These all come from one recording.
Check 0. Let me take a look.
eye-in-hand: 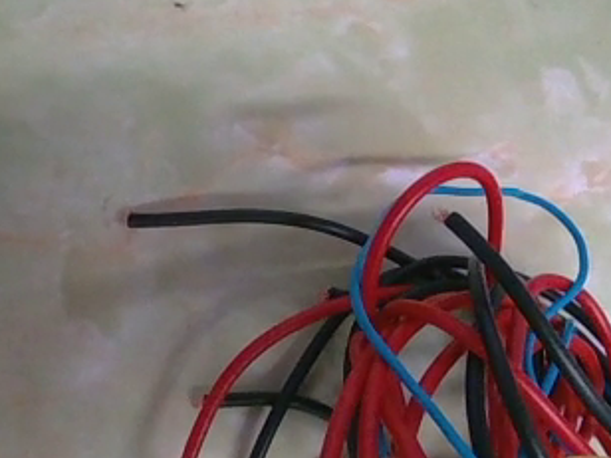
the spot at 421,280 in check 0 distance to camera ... 6.8 in.
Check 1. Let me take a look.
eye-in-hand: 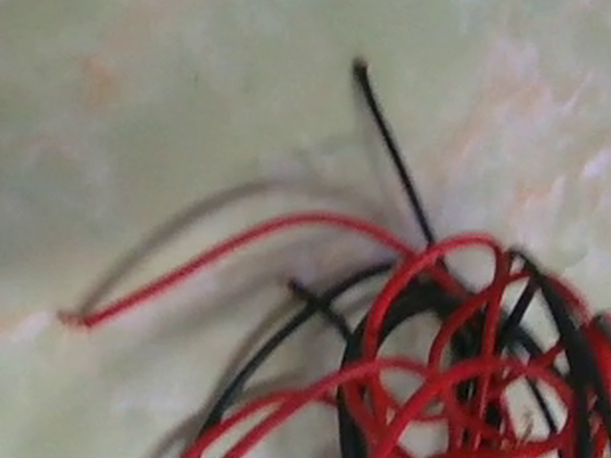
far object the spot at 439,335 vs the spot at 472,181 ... The spot at 472,181.
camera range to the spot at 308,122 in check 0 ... 7.7 in.
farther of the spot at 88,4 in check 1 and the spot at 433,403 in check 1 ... The spot at 433,403 in check 1.
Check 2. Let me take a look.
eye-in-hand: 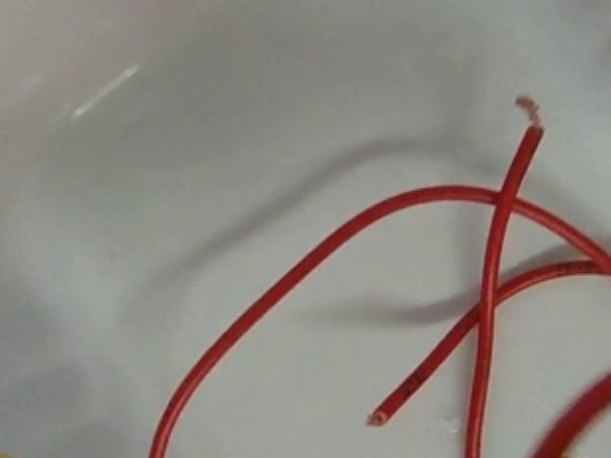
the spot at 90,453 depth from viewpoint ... 6.8 in.
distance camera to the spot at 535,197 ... 6.8 in.
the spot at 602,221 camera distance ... 6.7 in.
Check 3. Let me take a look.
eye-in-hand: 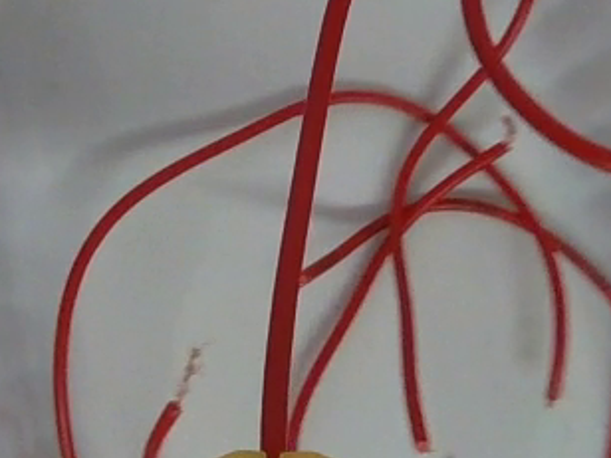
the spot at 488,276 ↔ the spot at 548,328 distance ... 0.8 in.
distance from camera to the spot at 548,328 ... 7.8 in.
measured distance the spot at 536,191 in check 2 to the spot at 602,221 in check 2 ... 0.6 in.
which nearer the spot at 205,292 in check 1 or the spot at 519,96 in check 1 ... The spot at 205,292 in check 1.
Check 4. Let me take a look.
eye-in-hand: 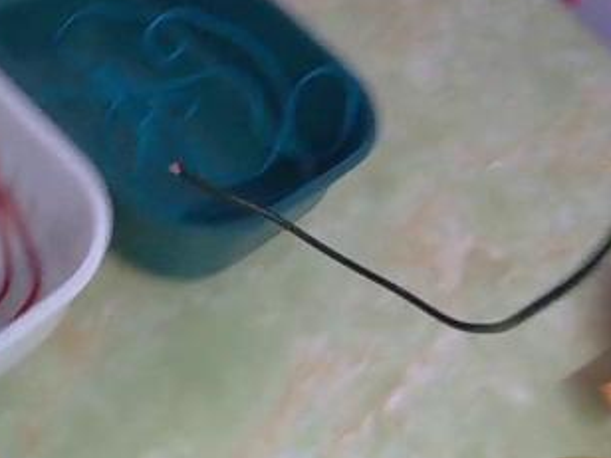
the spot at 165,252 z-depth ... 14.0 in.
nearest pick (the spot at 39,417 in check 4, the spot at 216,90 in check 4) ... The spot at 39,417 in check 4.
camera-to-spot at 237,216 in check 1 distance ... 8.2 in.
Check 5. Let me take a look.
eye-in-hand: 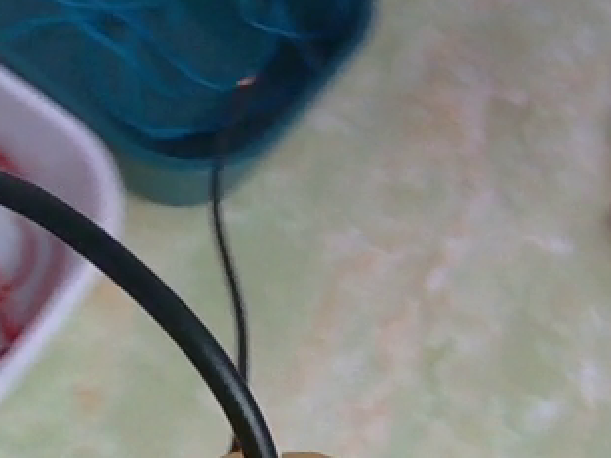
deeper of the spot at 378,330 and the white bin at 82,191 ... The spot at 378,330.
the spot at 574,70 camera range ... 18.8 in.
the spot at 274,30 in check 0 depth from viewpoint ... 7.7 in.
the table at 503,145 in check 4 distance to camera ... 21.5 in.
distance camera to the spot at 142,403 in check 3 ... 7.2 in.
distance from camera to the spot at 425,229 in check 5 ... 16.0 in.
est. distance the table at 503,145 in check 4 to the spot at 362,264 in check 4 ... 6.6 in.
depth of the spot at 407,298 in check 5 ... 15.3 in.
